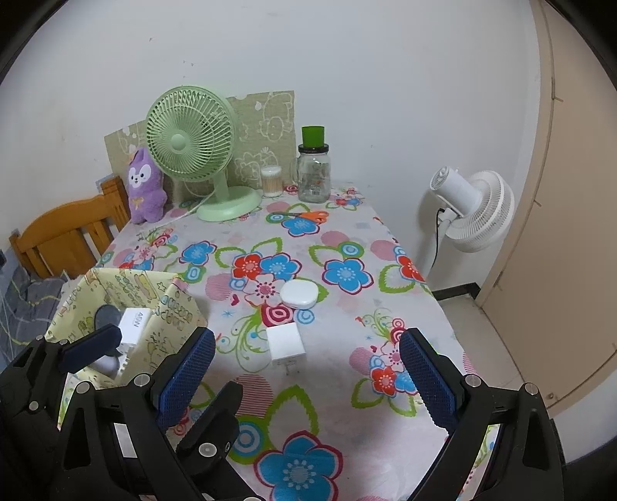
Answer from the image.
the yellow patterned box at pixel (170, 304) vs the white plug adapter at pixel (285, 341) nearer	The yellow patterned box.
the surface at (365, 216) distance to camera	51.9cm.
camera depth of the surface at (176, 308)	23.1cm.
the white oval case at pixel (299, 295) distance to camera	32.5cm.
